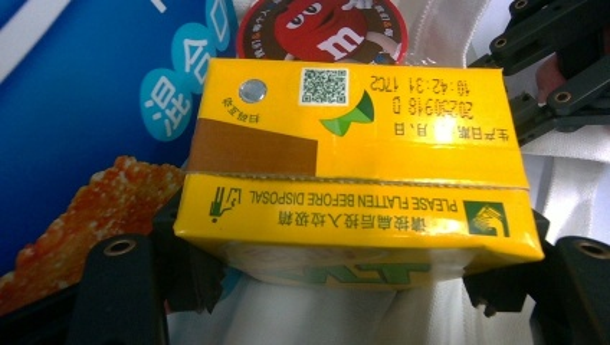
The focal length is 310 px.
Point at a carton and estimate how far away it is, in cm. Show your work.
Location: (357, 183)
Opposite edges: (187, 169), (527, 182)
Apparent size = √((527 - 187)² + (182 - 169)²) = 340 px
True size ≈ 7.3 cm
Depth = focal length · true size / apparent size = 310 · 7.3 / 340 = 6.7 cm
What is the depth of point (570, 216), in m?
0.16
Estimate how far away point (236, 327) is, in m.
0.15
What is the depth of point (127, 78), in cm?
6.3
